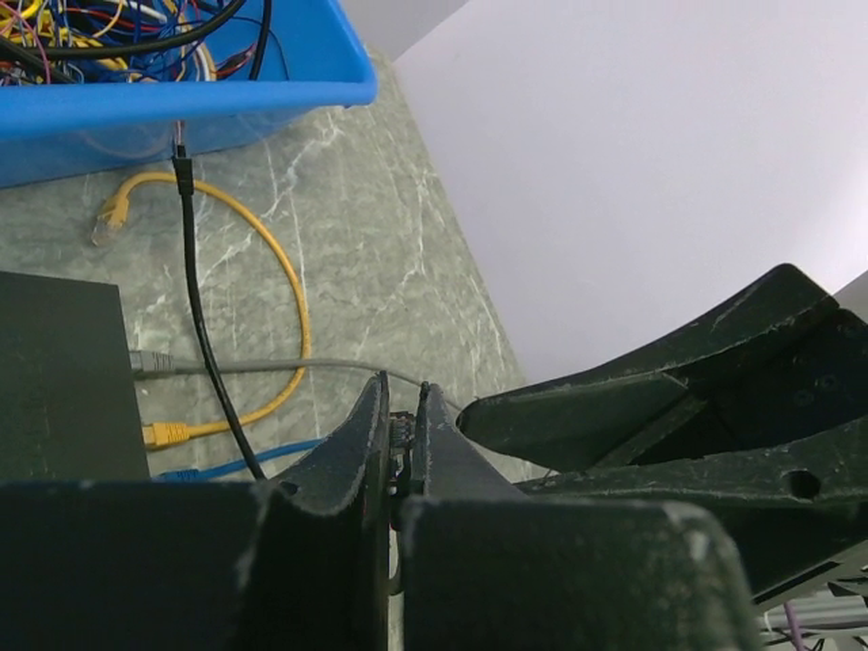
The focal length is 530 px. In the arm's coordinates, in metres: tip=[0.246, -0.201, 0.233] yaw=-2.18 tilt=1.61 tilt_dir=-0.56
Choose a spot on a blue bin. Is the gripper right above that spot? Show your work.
Blue bin: pixel (58, 129)
Going straight down, the gripper lands at: (47, 554)
Error right in the image ≈ -0.105 m (measured in the arm's xy plane; from this camera angle, the point appears right of the landing spot)
Error up in the image ≈ 0.101 m
Image right, in the arm's axes = (cos(yaw), sin(yaw)) = (cos(-2.18), sin(-2.18)) = (-0.572, -0.820)
Image up, in the arm's axes = (-sin(yaw), cos(yaw)) = (0.820, -0.572)
Move = error right × image right + error up × image up = -0.105 × (-0.572, -0.820) + 0.101 × (0.820, -0.572) = (0.143, 0.028) m
Target = tip + move = (0.246, -0.201) + (0.143, 0.028) = (0.389, -0.173) m
Distance to move = √(0.143² + 0.028²) = 0.146 m
Lined up (within 0.02 m)? 0.146 ≥ 0.02, so no
